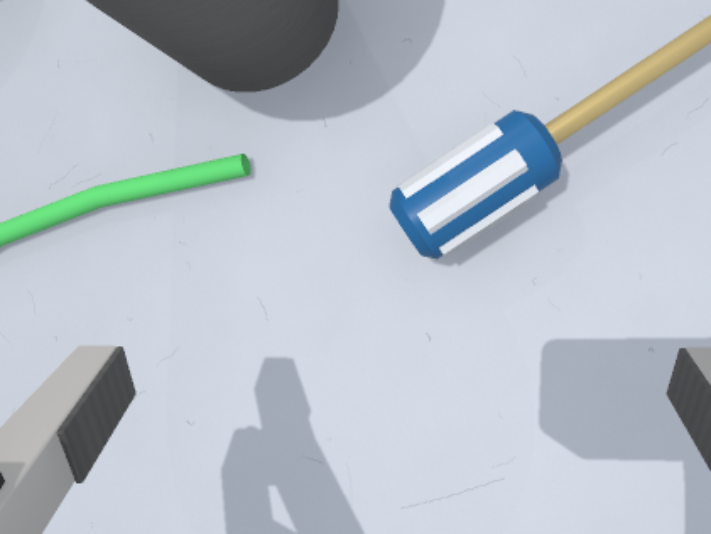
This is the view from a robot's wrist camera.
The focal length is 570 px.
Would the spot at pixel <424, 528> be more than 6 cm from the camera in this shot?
Yes
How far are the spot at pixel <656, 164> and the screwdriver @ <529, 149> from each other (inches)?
The distance is about 1.6 in.
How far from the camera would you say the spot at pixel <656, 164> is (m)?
Somewhere near 0.145 m.
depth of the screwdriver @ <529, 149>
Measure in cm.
Its depth is about 13.3 cm.
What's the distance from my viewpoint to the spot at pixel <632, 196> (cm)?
I'd estimate 14.5 cm.
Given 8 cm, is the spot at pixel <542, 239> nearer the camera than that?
No
